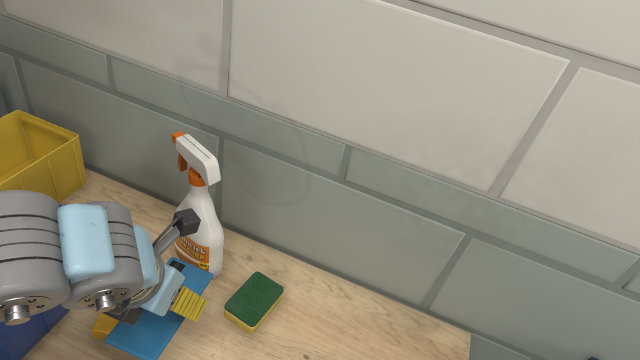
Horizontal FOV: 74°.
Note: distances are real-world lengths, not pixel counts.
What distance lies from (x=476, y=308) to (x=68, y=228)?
67.4cm

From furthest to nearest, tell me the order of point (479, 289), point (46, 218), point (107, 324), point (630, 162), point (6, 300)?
point (479, 289)
point (107, 324)
point (630, 162)
point (46, 218)
point (6, 300)

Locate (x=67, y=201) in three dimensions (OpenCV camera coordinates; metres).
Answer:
(-0.510, 0.043, 0.854)

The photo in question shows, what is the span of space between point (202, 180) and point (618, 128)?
1.856ft

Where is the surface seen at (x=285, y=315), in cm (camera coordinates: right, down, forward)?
(-6.2, 24.2, 75.5)

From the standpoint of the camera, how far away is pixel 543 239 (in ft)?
2.088

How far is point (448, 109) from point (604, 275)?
354 millimetres

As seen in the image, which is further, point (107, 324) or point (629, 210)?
point (107, 324)

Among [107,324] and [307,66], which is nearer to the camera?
[307,66]

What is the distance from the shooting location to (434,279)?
2.501 ft

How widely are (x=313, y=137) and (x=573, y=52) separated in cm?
36.6

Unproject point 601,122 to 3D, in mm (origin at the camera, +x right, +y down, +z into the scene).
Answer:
(343, -70, 515)

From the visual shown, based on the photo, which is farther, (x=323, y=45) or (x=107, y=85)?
(x=107, y=85)

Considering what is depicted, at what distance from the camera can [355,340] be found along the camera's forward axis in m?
0.744

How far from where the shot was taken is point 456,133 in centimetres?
58.8

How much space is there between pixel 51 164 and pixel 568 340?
0.979 metres

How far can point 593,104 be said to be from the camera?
0.507 m

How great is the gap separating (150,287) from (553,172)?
526 millimetres

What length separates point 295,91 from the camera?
640 mm

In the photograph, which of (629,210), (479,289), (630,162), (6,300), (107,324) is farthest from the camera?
(479,289)

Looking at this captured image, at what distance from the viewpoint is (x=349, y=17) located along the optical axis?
0.549 metres

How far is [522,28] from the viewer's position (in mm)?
487

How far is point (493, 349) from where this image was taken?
2.665 feet
